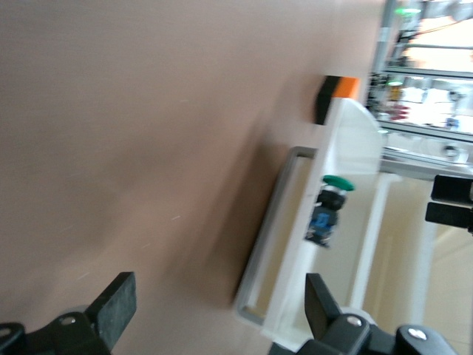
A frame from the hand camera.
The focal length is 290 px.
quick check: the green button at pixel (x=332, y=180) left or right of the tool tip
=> right
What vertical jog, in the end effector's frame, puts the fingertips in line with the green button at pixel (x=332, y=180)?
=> 4.6 centimetres up
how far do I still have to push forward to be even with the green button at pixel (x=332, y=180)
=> approximately 18.4 centimetres
